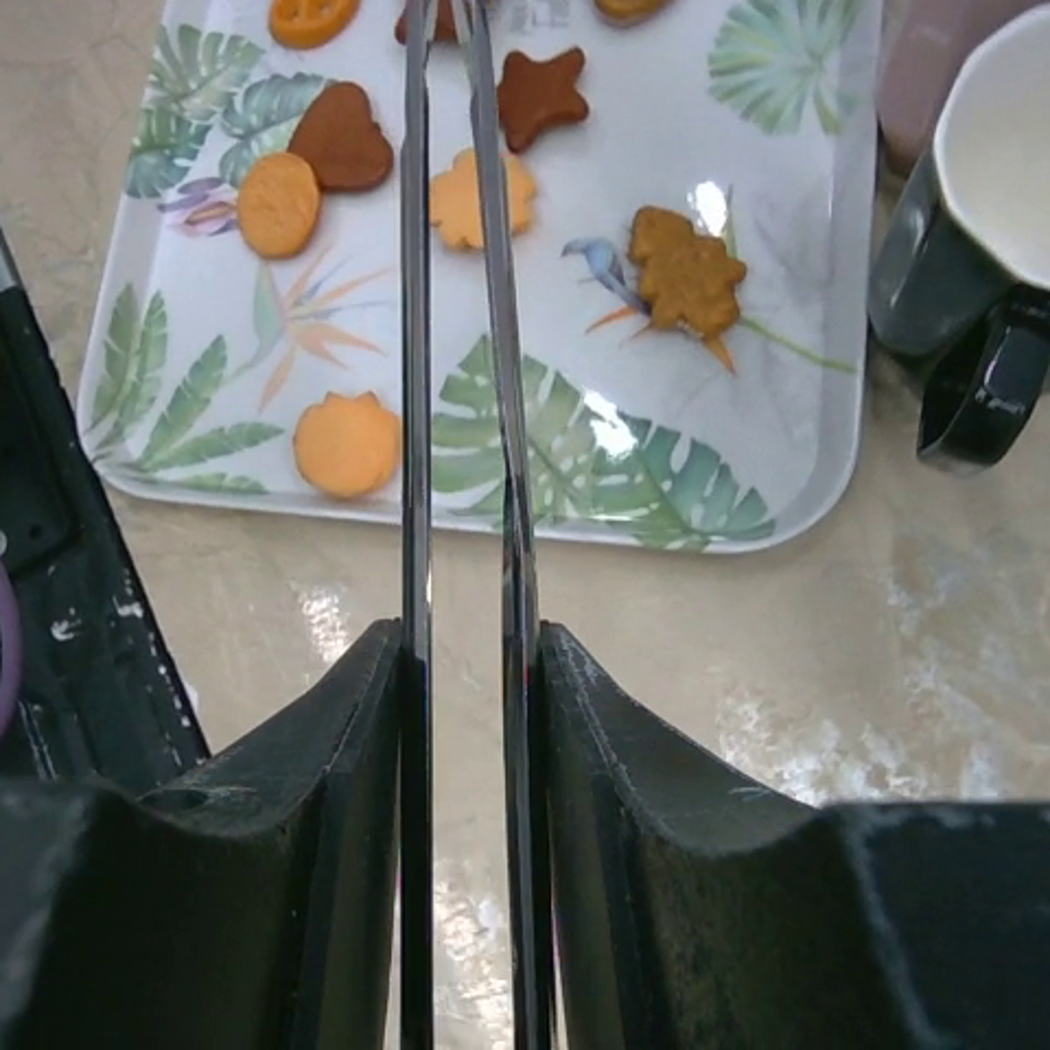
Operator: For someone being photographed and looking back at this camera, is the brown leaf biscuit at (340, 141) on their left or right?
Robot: right
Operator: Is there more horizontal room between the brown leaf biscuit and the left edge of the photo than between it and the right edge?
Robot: no
